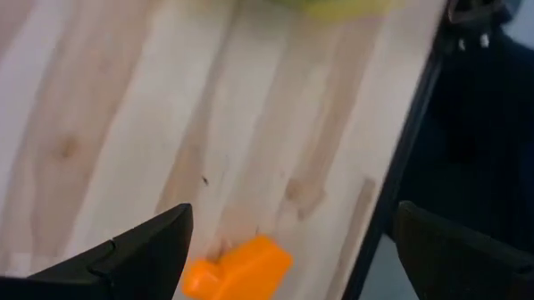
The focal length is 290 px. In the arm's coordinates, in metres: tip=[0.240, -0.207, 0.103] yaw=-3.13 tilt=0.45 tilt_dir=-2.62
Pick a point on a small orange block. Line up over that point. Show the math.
Small orange block: pixel (233, 285)
Going straight down, the gripper lands at: (218, 170)
Offset right in the picture ~ 0.001 m
Offset up in the picture ~ -0.076 m
Picture right, in the arm's axes = (cos(yaw), sin(yaw)) = (cos(-3.13), sin(-3.13)) = (-1.000, -0.012)
Picture up, in the arm's axes = (-sin(yaw), cos(yaw)) = (0.012, -1.000)
Move = offset right * picture right + offset up * picture up = 0.001 * (-1.000, -0.012) + (-0.076) * (0.012, -1.000) = (-0.002, 0.076) m
New position = tip + move = (0.240, -0.207) + (-0.002, 0.076) = (0.238, -0.131) m
Distance to move = sqrt((-0.002)**2 + 0.076**2) = 0.076 m
Already lined up (within 0.02 m)? 0.076 >= 0.02, so no
